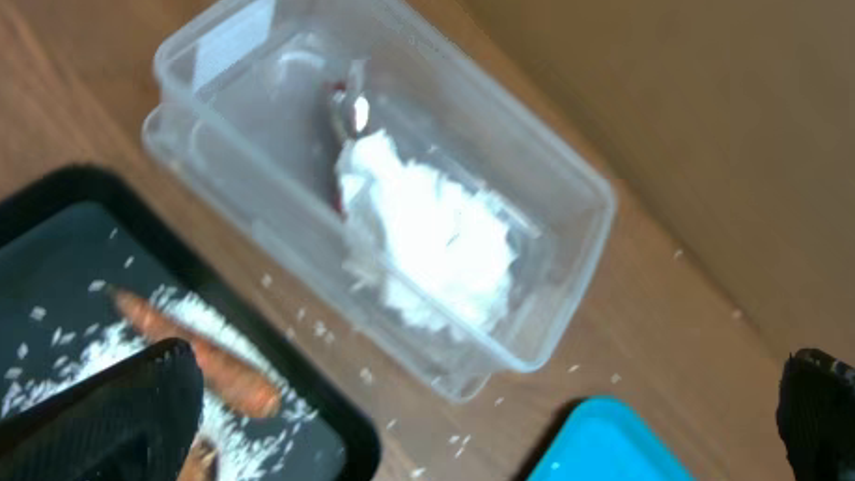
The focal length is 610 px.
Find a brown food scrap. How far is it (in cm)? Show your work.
Pixel: (236, 381)
Opposite edges: (126, 291), (273, 412)
Apparent span = √((273 - 126)² + (412 - 291)²) = 190 px
Real span ≈ 12.0 cm
Depth = focal length × real span / apparent span = 610 × 12.0 / 190 = 38.5 cm
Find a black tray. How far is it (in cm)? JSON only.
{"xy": [19, 260], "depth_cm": 36.3}
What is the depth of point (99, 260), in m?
0.385
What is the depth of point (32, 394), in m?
0.338
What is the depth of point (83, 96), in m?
0.429
